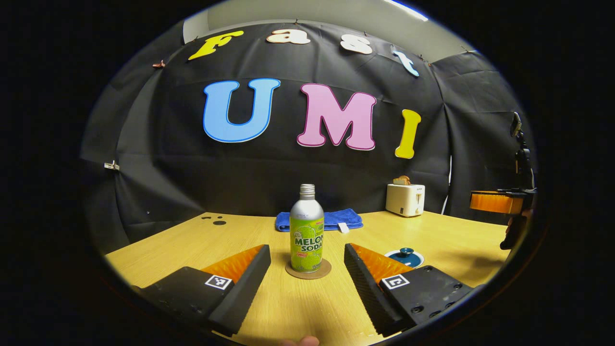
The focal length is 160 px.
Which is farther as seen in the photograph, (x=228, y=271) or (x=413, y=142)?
(x=413, y=142)

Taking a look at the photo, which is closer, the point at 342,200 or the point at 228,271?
the point at 228,271

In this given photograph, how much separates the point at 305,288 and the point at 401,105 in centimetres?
95.3

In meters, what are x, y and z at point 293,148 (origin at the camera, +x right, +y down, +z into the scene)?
(-0.053, -0.122, 0.585)

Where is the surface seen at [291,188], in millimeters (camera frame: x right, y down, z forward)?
(-65, 55, 614)

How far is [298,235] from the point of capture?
9.56 inches

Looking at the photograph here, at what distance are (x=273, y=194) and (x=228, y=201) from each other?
7.86 inches

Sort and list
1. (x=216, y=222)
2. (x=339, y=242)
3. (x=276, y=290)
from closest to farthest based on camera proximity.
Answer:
(x=276, y=290) < (x=339, y=242) < (x=216, y=222)

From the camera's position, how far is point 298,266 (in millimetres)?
246

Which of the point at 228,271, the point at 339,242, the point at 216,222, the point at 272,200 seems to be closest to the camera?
the point at 228,271

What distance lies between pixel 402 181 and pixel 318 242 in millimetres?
612

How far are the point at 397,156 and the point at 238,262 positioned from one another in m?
0.797

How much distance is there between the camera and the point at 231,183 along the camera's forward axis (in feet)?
1.861

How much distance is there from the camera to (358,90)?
1.937 feet

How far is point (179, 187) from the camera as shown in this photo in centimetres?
51.6

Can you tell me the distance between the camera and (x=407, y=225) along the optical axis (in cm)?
47.2

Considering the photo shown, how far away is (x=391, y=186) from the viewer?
669 mm

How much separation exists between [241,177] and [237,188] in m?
0.059

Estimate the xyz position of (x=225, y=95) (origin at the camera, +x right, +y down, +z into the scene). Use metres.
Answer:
(-0.338, -0.378, 0.487)

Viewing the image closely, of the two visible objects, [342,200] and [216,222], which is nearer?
[216,222]

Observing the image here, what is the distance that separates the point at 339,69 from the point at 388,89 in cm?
29.4

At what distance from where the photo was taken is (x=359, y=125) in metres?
0.613

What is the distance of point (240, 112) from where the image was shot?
515 mm
